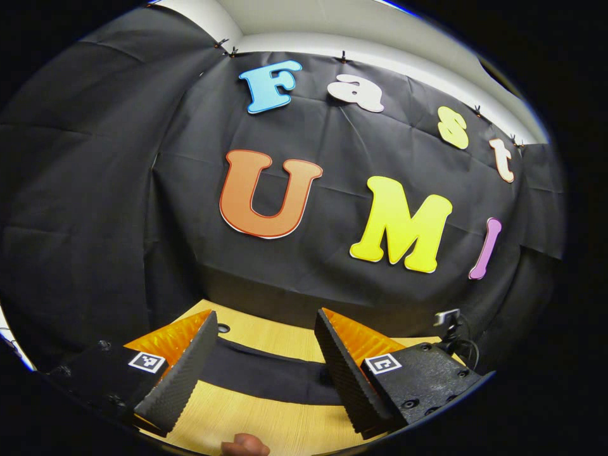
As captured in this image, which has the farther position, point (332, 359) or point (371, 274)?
point (371, 274)

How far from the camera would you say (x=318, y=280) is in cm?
59.4

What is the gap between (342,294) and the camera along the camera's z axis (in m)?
0.596

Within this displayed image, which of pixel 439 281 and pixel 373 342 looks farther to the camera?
pixel 439 281

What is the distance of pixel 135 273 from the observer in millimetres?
511

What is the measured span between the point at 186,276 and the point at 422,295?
849mm

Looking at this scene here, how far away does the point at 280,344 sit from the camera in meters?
0.507

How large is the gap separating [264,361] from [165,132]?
0.901 m

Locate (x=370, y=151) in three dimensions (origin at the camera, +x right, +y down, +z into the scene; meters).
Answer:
(0.217, -0.273, 0.577)

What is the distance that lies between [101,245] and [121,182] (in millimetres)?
241

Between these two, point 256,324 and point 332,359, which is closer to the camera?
point 332,359

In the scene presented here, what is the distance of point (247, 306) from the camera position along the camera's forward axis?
63.1cm

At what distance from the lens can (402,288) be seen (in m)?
0.594

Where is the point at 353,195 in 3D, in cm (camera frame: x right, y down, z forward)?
(15.0, -10.9, 58.4)

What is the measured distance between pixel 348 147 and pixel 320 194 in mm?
200

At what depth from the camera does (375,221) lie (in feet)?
1.918

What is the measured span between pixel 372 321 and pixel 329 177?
1.841ft

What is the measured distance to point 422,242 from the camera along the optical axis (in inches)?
23.11

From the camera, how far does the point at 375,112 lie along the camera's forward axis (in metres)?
0.568

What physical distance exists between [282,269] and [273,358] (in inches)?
11.82

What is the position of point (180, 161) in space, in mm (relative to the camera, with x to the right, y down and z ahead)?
(-405, -262, 552)
